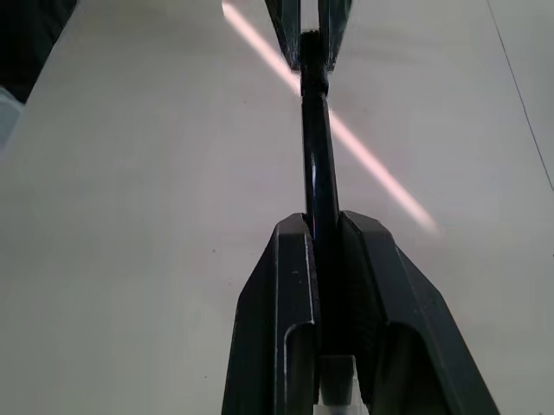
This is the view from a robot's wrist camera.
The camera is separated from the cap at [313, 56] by 5in.
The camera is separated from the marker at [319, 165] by 4in.
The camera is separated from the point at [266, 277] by 3in.
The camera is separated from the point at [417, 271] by 3in.
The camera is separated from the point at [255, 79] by 10in.
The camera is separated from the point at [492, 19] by 14in.
